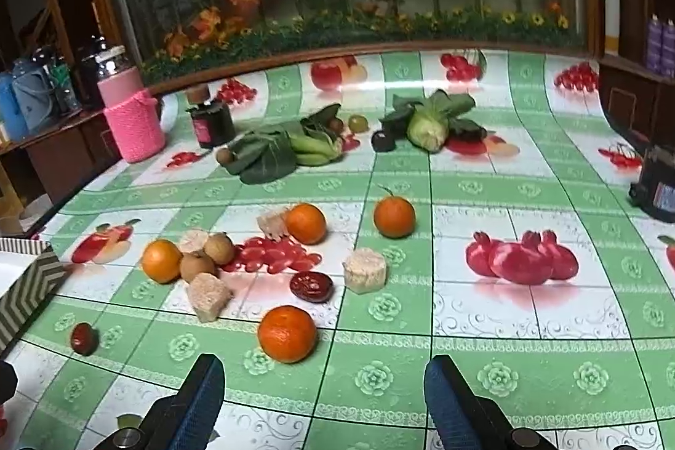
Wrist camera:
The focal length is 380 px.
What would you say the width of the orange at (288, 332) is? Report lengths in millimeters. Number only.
32
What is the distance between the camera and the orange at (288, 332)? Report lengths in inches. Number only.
8.0
